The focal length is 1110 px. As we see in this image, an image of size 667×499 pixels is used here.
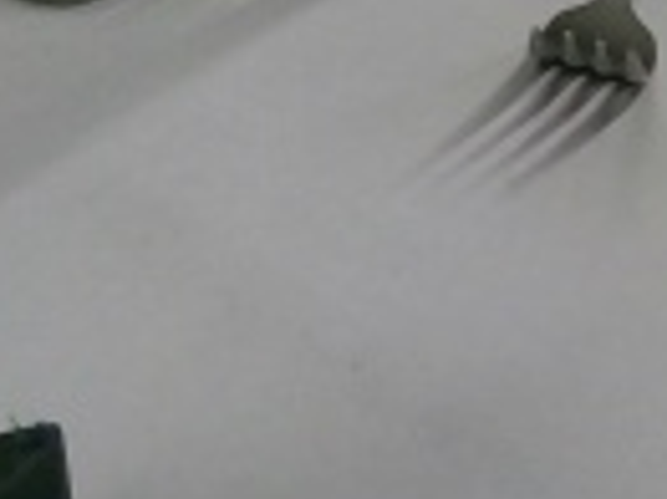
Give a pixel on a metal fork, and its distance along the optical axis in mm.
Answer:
(603, 33), 223 mm

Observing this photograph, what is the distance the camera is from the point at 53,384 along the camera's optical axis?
160 mm

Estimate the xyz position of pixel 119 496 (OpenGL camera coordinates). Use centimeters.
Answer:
(-2.7, -3.2, -14.7)

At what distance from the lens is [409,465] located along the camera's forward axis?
15.0cm

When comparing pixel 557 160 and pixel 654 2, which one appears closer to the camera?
pixel 557 160

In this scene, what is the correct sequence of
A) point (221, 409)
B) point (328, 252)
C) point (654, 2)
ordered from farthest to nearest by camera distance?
point (654, 2)
point (328, 252)
point (221, 409)

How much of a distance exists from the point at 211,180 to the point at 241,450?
0.056 meters

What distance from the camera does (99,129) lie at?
202 mm

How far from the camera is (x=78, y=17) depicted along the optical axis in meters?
0.226

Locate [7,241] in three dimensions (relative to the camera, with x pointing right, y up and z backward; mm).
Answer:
(-49, 0, -181)

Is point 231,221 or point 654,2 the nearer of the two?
point 231,221

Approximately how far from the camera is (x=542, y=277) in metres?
0.178

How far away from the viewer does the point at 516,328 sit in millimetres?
170

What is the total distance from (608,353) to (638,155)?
0.168 feet

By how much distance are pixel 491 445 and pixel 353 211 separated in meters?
0.052

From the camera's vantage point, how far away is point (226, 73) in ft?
0.706

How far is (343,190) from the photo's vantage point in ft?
0.629

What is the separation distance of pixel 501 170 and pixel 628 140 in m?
0.027
